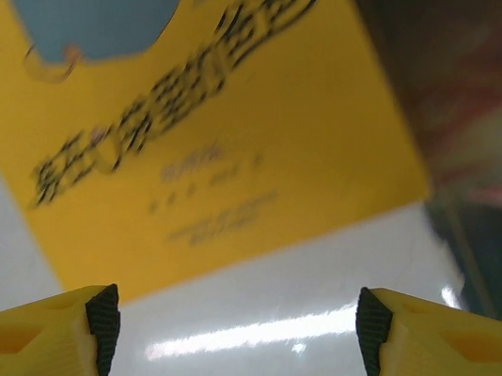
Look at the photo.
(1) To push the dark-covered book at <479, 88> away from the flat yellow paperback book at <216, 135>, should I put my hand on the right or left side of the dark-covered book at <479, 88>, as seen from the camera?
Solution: left
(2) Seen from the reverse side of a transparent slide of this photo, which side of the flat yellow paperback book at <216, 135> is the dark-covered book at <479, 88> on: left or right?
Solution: left
